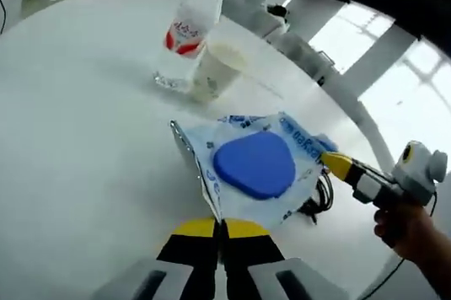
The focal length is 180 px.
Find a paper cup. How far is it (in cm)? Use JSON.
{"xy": [222, 63], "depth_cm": 22.6}
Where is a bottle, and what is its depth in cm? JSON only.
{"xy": [199, 13], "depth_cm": 18.0}
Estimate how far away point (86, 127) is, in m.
0.15
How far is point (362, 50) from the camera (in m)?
2.36
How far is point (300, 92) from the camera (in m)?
0.61
